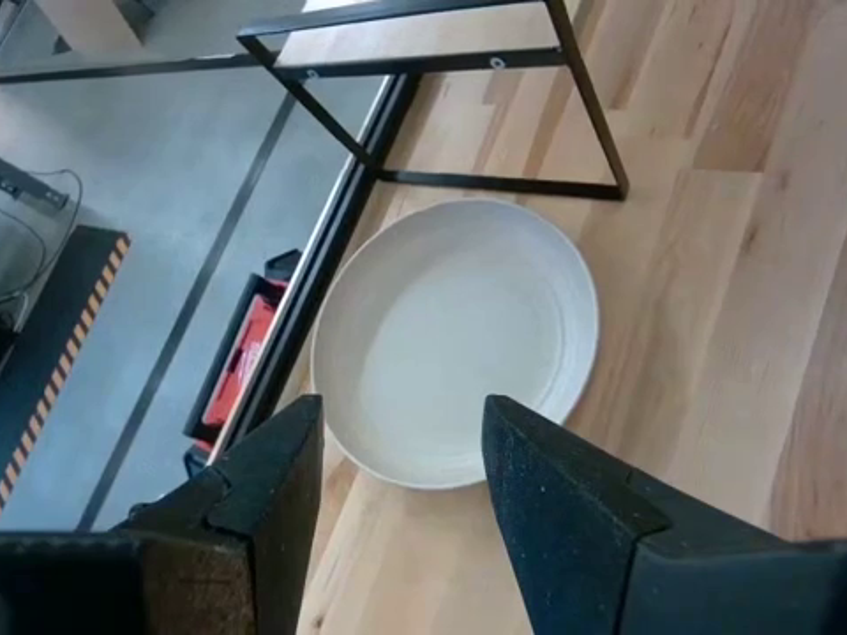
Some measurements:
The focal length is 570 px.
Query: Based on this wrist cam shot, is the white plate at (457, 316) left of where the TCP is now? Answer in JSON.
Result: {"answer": false}
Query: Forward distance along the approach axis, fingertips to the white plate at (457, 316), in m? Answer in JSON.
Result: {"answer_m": 0.284}
